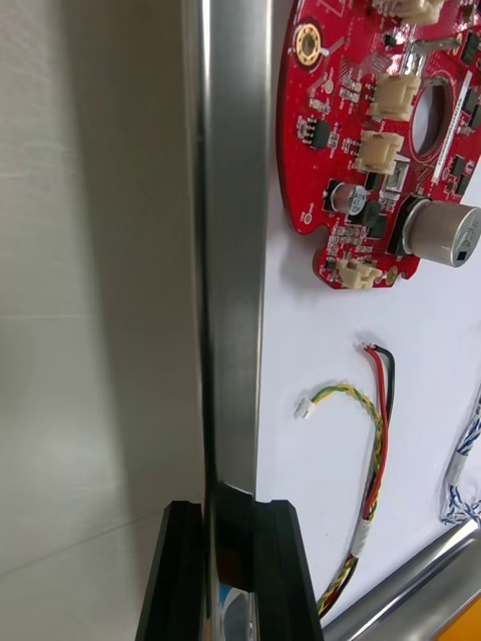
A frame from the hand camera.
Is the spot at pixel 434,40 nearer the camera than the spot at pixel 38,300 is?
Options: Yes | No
No
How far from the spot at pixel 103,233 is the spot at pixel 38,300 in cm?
2.0 cm
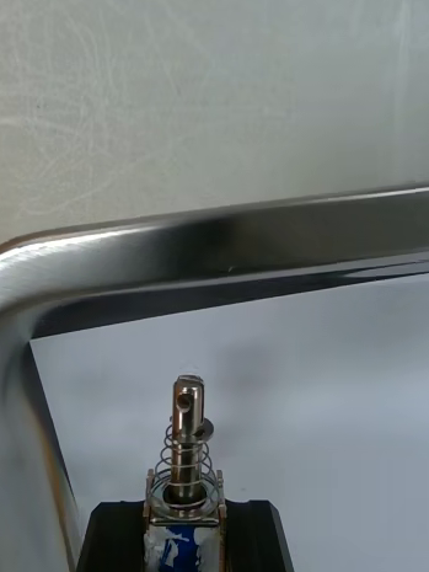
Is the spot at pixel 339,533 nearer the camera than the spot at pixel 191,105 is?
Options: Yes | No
No
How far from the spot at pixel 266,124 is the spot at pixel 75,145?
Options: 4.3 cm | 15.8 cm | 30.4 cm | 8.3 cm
4.3 cm
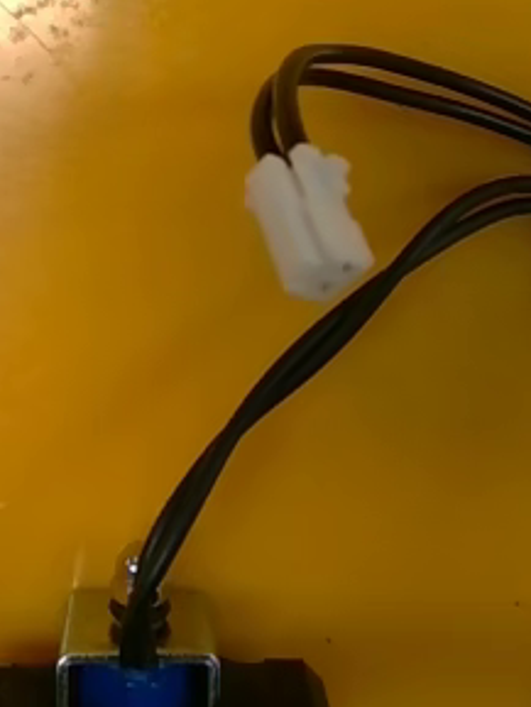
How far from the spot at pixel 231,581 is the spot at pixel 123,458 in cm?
1.8 cm
